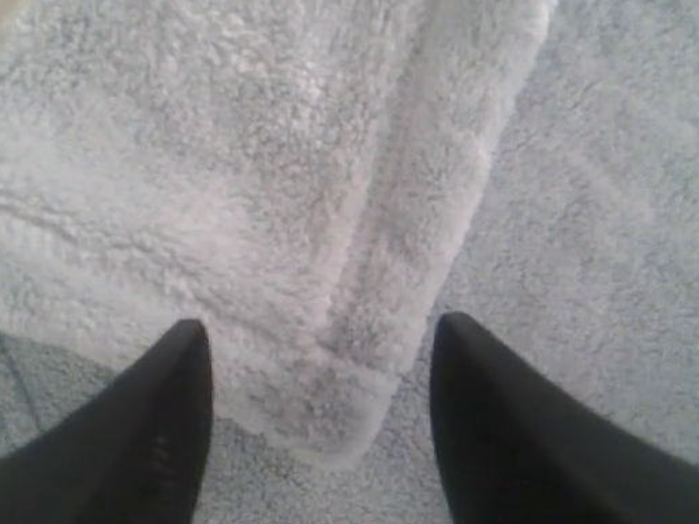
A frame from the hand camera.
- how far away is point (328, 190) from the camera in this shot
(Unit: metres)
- Approx. 0.143 metres.
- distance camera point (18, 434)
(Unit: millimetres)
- Approx. 159 millimetres.
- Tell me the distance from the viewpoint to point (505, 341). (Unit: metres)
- Approx. 0.148 metres.
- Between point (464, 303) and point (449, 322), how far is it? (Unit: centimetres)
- Approx. 3.4 centimetres.
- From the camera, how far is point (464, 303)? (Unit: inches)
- Approx. 5.8 inches.
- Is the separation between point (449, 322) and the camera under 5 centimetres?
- No.
